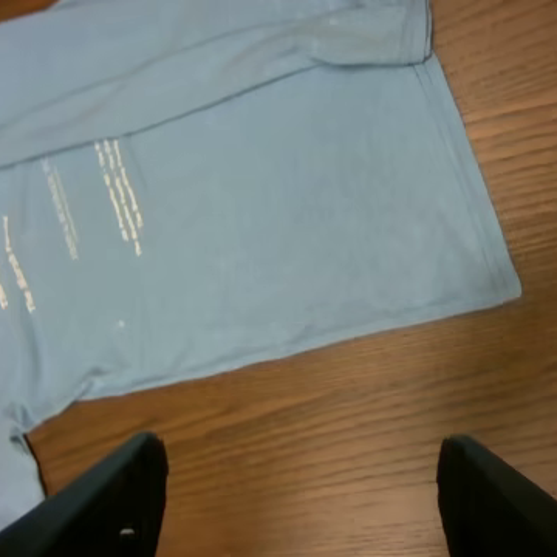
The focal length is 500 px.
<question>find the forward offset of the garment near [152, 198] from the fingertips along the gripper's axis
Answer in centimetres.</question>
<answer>31.2 centimetres</answer>
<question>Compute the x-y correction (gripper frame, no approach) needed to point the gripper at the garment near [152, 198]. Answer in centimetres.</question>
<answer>left 11.9 centimetres / down 3.7 centimetres</answer>
